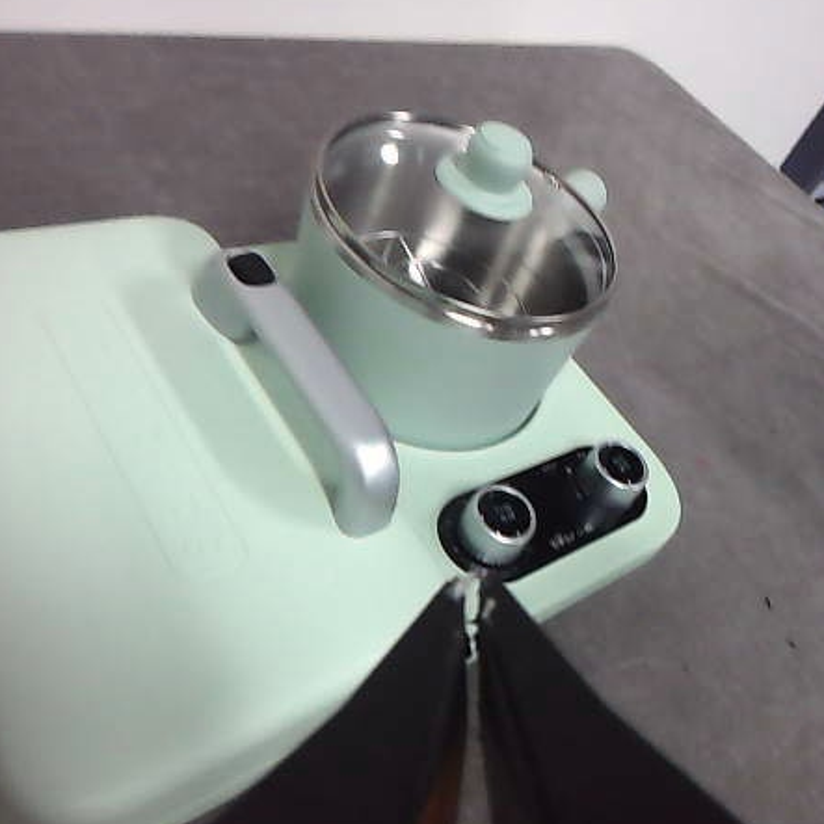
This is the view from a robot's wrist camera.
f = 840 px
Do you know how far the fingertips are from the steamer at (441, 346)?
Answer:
around 25.6 cm
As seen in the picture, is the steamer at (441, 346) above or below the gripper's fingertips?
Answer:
above
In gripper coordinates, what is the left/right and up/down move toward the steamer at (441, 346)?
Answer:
left by 1.4 cm, down by 3.6 cm
